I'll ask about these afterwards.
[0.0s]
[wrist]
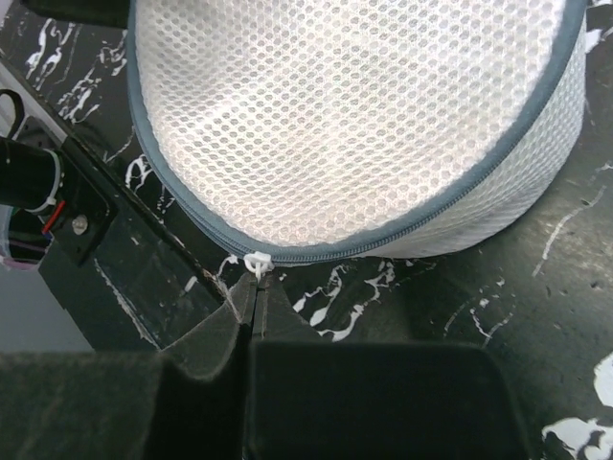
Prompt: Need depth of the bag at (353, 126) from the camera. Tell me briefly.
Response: About 14.3 centimetres from the camera.

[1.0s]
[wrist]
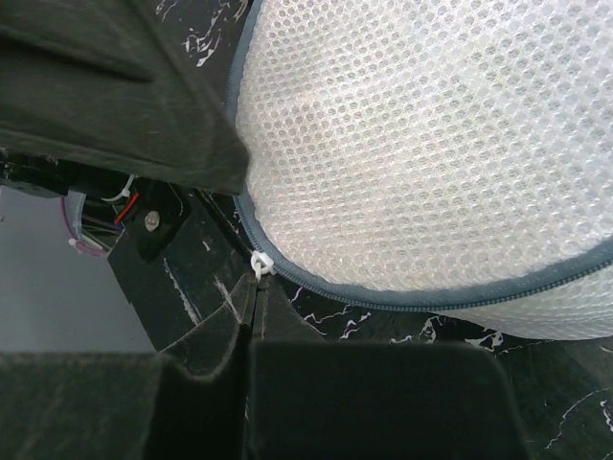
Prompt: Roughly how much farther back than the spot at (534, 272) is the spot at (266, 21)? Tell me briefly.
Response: About 6.4 centimetres further away.

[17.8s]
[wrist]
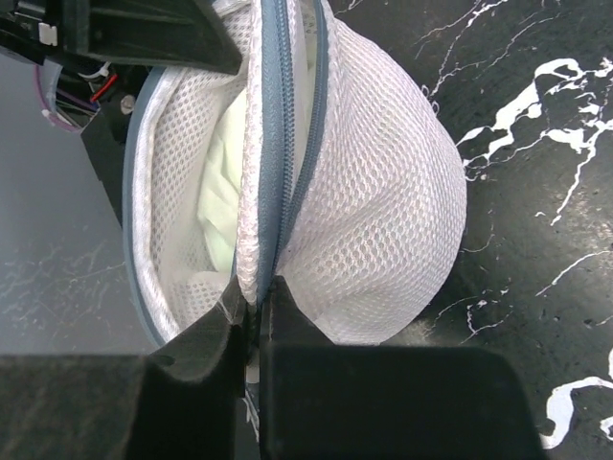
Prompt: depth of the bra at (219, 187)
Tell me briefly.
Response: I'd say 18.6 centimetres.

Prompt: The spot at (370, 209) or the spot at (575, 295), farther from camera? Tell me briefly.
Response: Looks like the spot at (575, 295).

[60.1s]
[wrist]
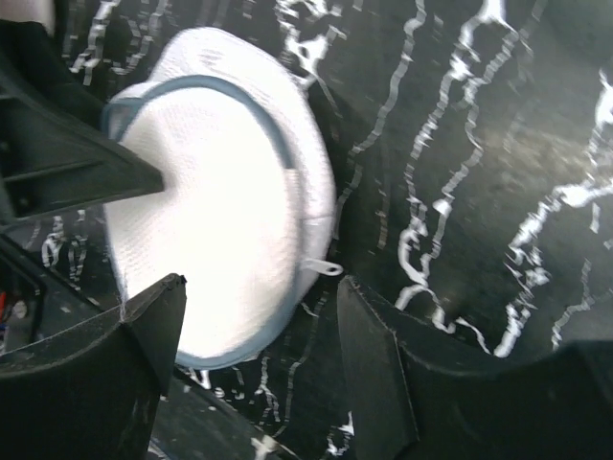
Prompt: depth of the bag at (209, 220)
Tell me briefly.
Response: It's 22.0 centimetres away.

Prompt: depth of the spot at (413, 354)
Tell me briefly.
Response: Looks like 7.6 centimetres.

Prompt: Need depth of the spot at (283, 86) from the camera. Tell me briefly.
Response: About 20.9 centimetres.

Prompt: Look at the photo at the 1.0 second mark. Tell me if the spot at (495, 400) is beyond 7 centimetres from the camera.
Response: No

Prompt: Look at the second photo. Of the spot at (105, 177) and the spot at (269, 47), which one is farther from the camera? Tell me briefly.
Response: The more distant is the spot at (105, 177).

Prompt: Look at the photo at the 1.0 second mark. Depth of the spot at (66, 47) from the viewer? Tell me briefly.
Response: 9.1 centimetres from the camera.

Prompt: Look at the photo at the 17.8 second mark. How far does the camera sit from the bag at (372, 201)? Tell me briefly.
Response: Close to 14.9 centimetres.

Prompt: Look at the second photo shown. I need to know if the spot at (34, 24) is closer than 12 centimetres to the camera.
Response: Yes

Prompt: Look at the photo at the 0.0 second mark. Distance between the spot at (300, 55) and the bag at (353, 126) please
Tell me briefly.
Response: About 3.5 centimetres.

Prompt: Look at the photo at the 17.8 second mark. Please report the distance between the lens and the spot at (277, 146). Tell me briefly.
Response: Roughly 11.3 centimetres from the viewpoint.

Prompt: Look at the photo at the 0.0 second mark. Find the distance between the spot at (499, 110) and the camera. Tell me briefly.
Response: Roughly 12.4 centimetres from the viewpoint.

